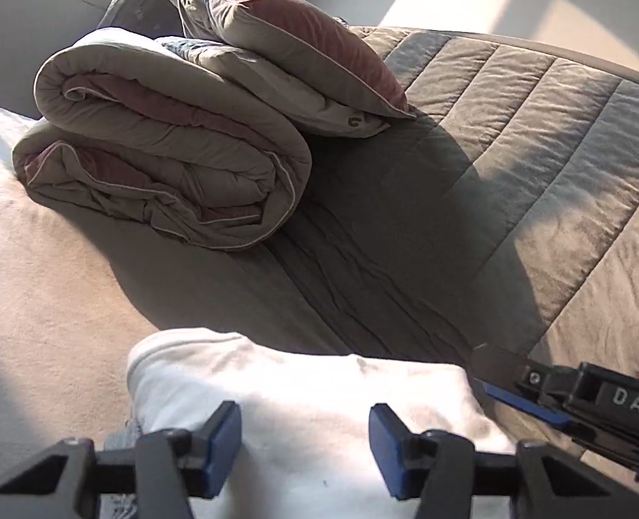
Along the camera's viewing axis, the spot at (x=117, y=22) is 164.0 centimeters out.
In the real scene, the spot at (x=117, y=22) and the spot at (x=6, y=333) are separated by 183.7 centimeters, point to point.
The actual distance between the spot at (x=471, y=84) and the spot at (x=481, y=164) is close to 21.8 centimeters.
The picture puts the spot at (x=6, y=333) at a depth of 31.1 centimeters.
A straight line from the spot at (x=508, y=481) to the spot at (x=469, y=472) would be 1.4 centimeters long.
